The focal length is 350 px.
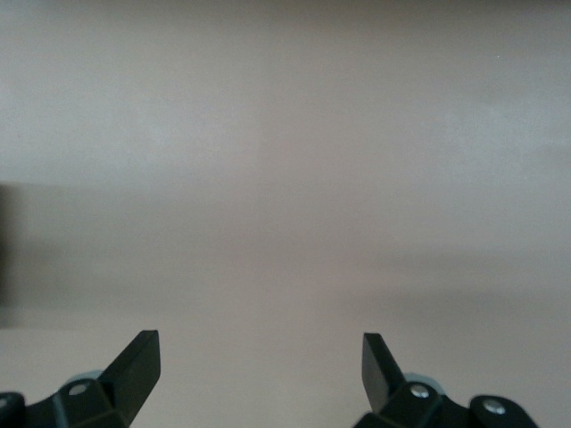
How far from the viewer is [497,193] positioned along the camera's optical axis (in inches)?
21.57

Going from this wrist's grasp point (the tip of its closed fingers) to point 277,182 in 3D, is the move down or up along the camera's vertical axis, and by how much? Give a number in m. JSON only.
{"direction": "up", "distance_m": 0.113}

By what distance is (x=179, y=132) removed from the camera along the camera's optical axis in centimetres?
55.3

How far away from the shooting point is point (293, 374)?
0.588 metres

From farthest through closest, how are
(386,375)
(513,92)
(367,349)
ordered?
(513,92), (367,349), (386,375)

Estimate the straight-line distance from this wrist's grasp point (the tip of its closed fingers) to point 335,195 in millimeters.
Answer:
412

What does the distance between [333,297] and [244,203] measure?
21.2cm

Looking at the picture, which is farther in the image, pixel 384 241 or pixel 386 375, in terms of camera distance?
pixel 384 241

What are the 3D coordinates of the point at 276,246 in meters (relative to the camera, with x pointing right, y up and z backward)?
(-0.019, -0.051, -0.567)

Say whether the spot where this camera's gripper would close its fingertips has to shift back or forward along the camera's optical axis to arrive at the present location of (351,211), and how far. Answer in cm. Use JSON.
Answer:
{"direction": "forward", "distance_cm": 39.4}

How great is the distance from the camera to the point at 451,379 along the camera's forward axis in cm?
58.0

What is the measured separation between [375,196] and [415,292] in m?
0.174

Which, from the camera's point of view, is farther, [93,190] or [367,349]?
[93,190]

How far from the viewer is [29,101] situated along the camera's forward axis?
0.555 meters

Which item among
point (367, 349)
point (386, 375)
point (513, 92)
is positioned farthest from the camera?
point (513, 92)

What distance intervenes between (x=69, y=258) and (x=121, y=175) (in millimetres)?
171

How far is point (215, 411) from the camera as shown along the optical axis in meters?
0.599

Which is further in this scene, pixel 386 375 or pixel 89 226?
pixel 89 226

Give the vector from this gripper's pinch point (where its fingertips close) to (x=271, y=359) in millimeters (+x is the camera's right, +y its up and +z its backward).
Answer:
(-17, -187, -423)

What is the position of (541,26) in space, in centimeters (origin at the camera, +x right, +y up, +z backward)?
(38.5, 28.8, -52.1)

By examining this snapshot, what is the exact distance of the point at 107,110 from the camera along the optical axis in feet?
1.814

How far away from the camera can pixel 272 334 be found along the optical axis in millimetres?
582

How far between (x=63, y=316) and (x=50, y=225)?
0.160 meters

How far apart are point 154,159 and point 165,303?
0.242 m

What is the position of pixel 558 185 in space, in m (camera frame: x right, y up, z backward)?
(0.430, 0.048, -0.544)

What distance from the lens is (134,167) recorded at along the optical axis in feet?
1.841

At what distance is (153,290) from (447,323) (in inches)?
19.48
